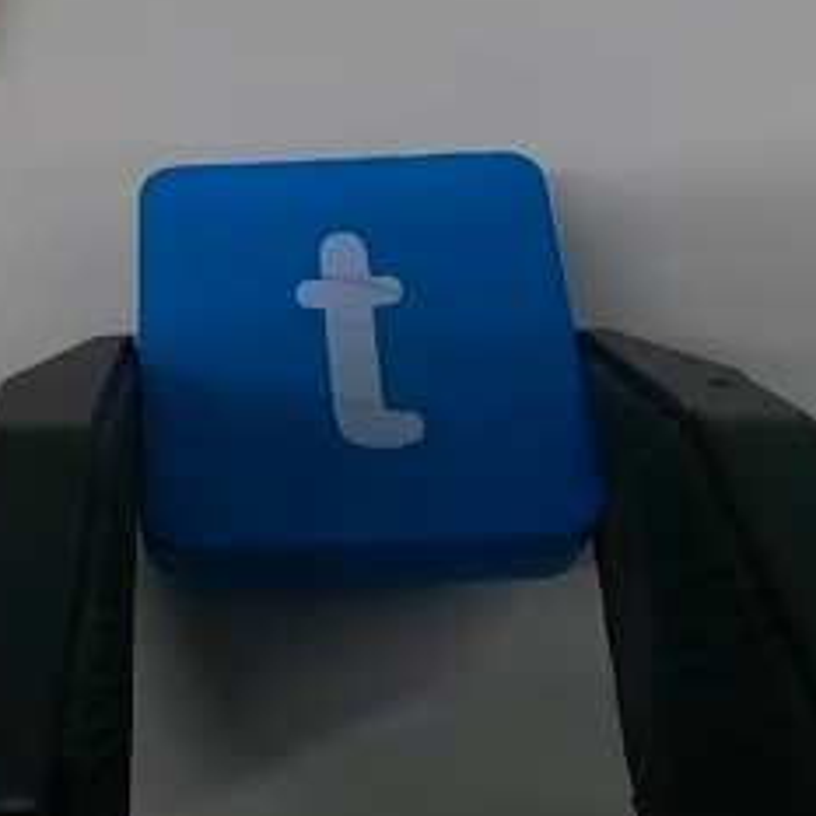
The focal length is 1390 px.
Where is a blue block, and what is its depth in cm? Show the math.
Position in the image: (358, 358)
Edge pixels: (142, 380), (580, 361)
Apparent size = √((580 − 142)² + (380 − 361)²) = 438 px
True size ≈ 3.0 cm
Distance from the camera = focal length × true size / apparent size = 1390 × 3.0 / 438 = 9.5 cm
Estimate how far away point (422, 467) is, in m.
0.094
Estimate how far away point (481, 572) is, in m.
0.098
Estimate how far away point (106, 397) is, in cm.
8.7
